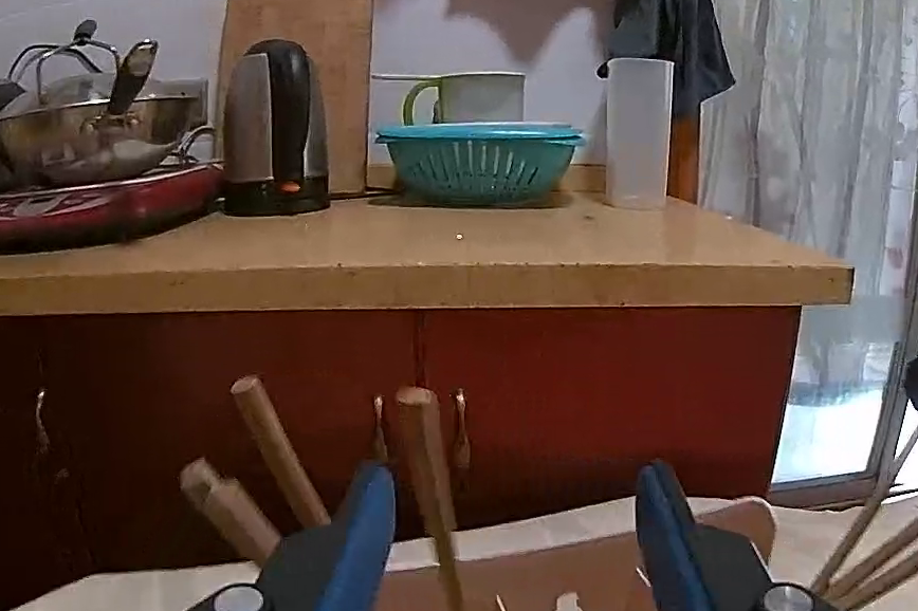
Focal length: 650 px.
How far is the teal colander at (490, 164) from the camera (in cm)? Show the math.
Actual span ≈ 23.3 cm
Edges: (393, 164), (568, 164)
Apparent span = 568 - 393 = 175 px
Distance from the camera = focal length * actual span / apparent span = 650 * 23.3 / 175 = 86.5 cm
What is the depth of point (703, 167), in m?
1.341
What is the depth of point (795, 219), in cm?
139.0
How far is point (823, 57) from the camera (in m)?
1.302
